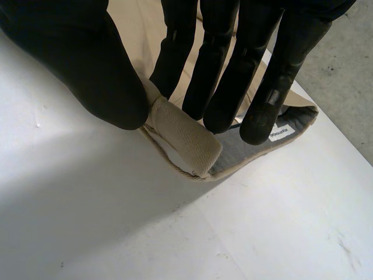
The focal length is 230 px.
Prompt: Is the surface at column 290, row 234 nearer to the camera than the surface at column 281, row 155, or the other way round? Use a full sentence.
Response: In the depth comparison of the surface at column 281, row 155 and the surface at column 290, row 234, the closer one is the surface at column 290, row 234.

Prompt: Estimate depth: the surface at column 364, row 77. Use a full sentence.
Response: The surface at column 364, row 77 lies at roughly 52 centimetres from the camera.

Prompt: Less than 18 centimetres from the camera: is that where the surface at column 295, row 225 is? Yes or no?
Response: No.

